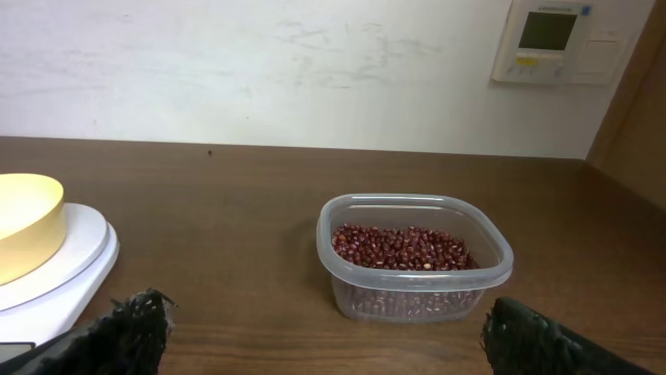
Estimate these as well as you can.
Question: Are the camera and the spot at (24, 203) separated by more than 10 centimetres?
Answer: Yes

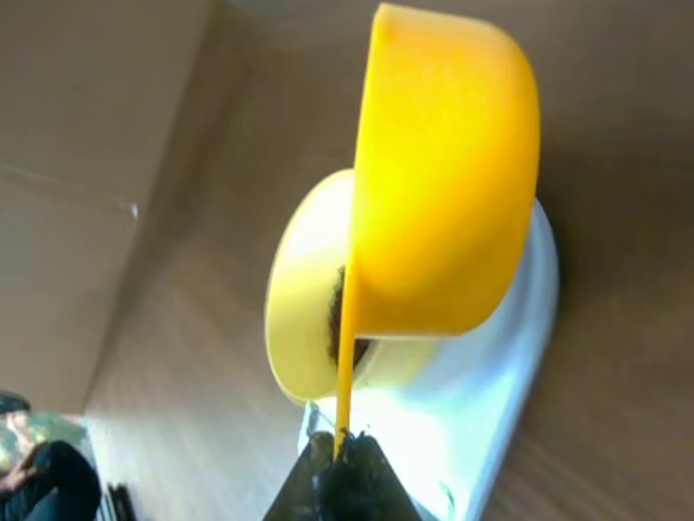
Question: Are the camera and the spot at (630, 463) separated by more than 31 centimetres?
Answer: No

